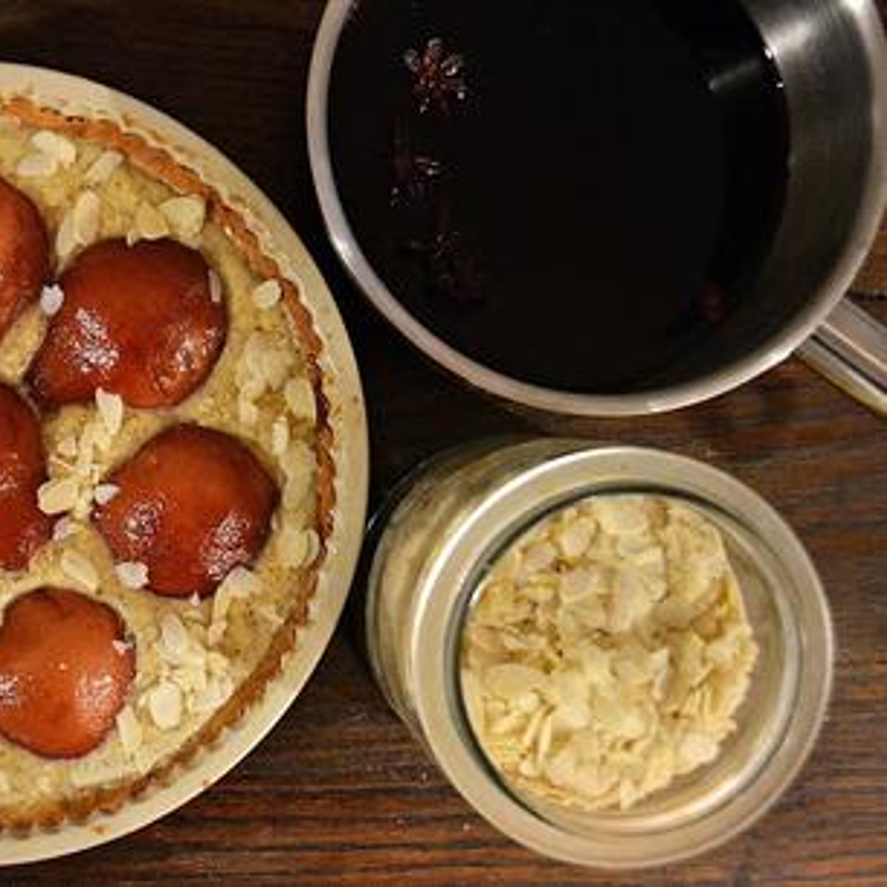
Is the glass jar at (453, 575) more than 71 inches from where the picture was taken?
No
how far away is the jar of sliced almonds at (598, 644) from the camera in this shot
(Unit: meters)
Around 0.881 meters
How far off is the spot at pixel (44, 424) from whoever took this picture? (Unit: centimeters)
Around 92.6 centimeters
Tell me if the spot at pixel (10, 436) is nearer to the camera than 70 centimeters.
No
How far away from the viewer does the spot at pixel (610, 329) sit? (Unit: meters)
Around 0.904 meters
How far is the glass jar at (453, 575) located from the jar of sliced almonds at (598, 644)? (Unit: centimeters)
Around 5.4 centimeters
